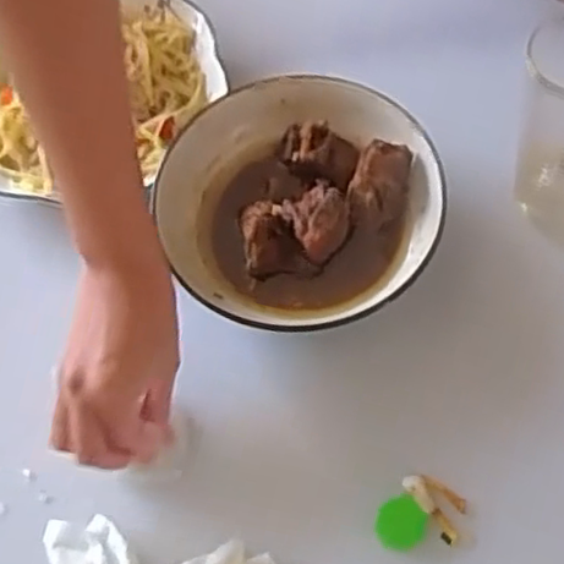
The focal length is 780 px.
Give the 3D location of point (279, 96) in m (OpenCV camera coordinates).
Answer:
(0.002, -0.128, 0.581)

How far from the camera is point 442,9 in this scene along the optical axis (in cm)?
78.6

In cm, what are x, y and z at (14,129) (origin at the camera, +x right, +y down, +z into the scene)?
(-17.8, -10.1, 60.0)

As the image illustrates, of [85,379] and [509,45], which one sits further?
[509,45]

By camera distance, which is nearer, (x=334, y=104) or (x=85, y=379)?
(x=85, y=379)

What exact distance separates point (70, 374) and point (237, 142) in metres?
0.211

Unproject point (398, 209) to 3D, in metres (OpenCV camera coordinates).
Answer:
(0.081, -0.048, 0.537)

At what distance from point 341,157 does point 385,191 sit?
3.9 cm

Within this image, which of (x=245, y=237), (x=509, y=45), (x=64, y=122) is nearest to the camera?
(x=64, y=122)

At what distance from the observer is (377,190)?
1.750 ft

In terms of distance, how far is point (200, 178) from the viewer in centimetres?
56.8

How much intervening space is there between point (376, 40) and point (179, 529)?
0.526 meters

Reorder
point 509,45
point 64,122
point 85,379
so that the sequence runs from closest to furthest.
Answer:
point 64,122
point 85,379
point 509,45

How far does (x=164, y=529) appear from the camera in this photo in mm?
480

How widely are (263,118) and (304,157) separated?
0.153ft

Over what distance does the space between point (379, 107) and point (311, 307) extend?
0.145m

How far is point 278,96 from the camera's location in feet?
1.908

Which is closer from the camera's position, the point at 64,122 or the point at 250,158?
the point at 64,122

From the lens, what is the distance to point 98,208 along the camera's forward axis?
0.424m

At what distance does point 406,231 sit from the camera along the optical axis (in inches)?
20.89

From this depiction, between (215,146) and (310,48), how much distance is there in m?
0.280

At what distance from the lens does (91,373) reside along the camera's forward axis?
451 mm

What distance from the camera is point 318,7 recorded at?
80.5cm
